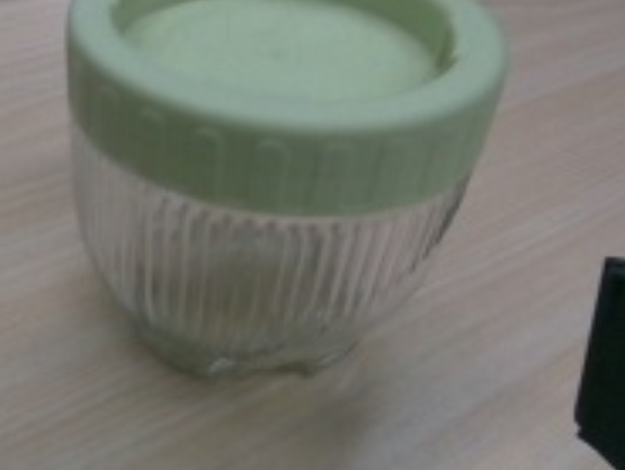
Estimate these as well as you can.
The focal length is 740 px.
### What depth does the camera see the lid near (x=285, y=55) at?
14.4 cm

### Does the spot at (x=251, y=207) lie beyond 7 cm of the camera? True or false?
true

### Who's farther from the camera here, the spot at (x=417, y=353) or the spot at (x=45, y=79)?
the spot at (x=45, y=79)

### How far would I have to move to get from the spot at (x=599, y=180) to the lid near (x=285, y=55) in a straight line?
14.4 cm

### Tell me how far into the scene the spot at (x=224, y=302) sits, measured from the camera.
13.1 cm

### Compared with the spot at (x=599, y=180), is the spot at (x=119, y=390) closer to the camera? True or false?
true

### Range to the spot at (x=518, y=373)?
18.0 cm

